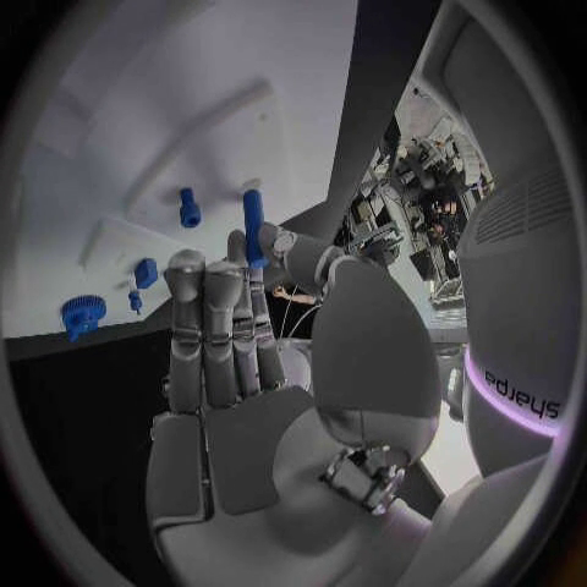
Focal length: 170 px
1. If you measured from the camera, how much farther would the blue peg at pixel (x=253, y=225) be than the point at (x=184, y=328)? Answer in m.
0.047 m
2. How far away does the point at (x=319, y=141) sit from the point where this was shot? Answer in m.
0.113 m
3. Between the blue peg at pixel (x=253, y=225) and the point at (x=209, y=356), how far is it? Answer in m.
0.080 m
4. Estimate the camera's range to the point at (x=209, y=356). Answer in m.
0.079 m
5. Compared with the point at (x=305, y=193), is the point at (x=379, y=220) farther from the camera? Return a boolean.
True
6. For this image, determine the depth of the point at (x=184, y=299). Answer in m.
0.071 m
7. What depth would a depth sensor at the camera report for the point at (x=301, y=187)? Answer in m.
0.167 m
